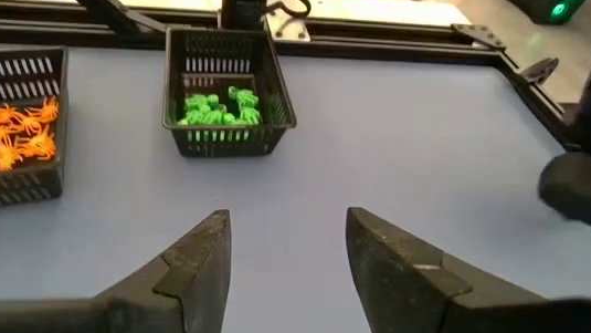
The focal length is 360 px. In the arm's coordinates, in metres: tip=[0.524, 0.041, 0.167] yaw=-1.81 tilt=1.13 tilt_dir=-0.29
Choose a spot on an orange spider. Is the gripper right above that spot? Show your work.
Orange spider: at (4, 155)
Where the gripper would land: below the image
Offset right in the image ≈ -0.212 m
Offset up in the image ≈ 0.158 m
Image right, in the arm's axes = (cos(yaw), sin(yaw)) = (cos(-1.81), sin(-1.81)) = (-0.237, -0.972)
Image up, in the arm's axes = (-sin(yaw), cos(yaw)) = (0.972, -0.237)
Move = offset right * image right + offset up * image up = -0.212 * (-0.237, -0.972) + 0.158 * (0.972, -0.237) = (0.204, 0.169) m
Goal = tip + move = (0.524, 0.041) + (0.204, 0.169) = (0.728, 0.210) m
Length of the move = sqrt(0.204^2 + 0.169^2) = 0.265 m
Lined up (within 0.02 m)? 0.265 >= 0.02, so no
